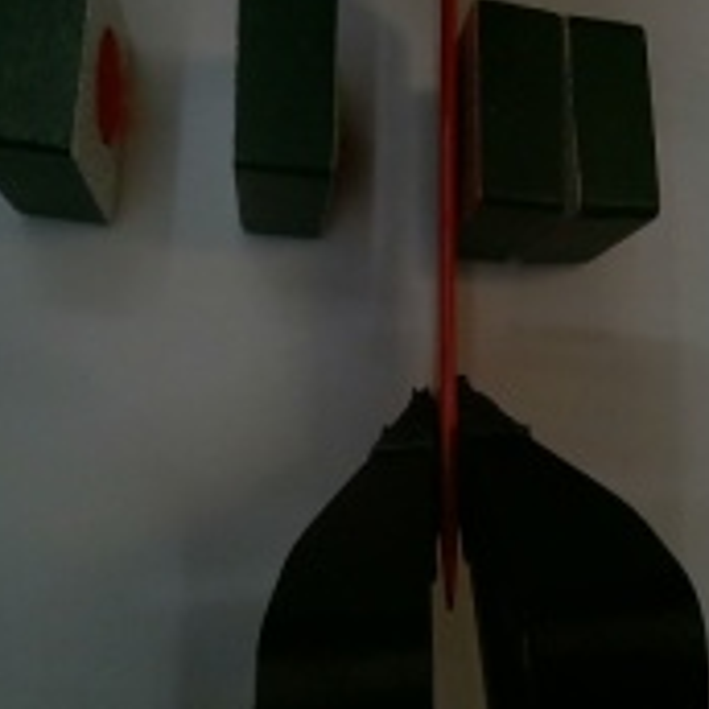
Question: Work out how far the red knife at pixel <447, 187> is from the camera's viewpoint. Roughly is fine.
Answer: About 12 centimeters.

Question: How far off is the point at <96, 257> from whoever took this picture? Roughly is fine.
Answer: About 15 centimeters.

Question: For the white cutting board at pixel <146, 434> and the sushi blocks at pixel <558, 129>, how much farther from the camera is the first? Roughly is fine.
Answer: About 2 centimeters.

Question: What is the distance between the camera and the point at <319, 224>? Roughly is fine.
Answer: About 14 centimeters.

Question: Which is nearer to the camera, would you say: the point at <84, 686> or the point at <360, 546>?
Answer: The point at <360, 546>.

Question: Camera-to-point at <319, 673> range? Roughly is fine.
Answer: About 7 centimeters.

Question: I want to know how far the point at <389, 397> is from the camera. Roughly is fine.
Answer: About 15 centimeters.

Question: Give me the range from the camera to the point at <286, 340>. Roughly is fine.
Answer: About 15 centimeters.

